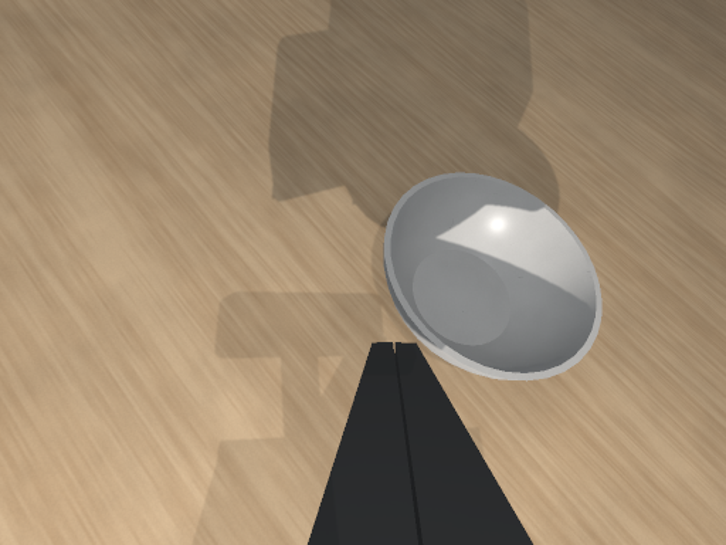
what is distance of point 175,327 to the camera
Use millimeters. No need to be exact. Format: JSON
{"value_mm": 176}

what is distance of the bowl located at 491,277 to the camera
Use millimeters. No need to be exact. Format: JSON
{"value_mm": 223}

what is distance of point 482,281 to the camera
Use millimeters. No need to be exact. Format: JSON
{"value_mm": 220}

